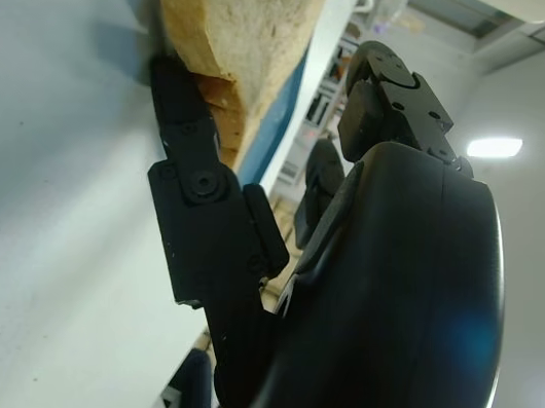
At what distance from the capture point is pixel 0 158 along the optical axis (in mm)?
79

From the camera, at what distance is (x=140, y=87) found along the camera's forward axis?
0.114m

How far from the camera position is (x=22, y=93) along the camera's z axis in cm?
7.6

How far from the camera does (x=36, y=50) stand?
0.074 metres
